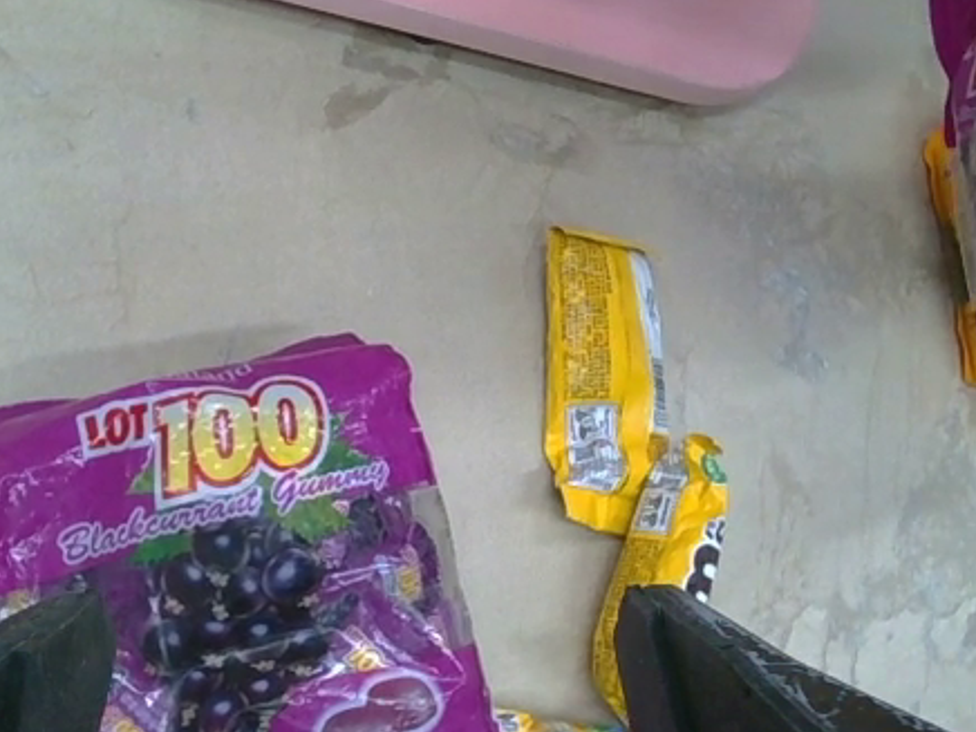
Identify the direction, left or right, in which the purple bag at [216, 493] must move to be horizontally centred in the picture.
right
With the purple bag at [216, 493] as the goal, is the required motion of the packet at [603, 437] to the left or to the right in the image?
left
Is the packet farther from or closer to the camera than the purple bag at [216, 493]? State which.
farther
